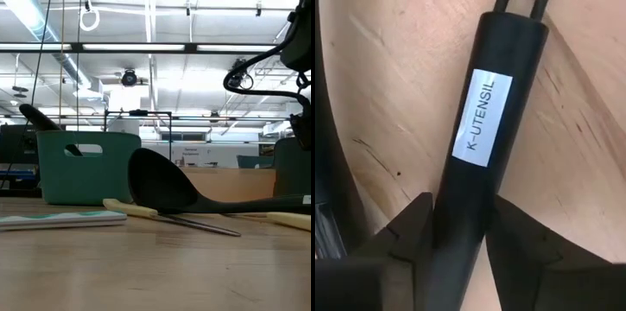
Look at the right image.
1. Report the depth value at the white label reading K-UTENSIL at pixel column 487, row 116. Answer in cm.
It's about 8.1 centimeters away.
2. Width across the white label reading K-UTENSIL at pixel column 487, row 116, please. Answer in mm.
roughly 11 millimeters
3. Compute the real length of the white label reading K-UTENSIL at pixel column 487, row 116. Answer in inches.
I'd put the white label reading K-UTENSIL at pixel column 487, row 116 at 1.1 inches.
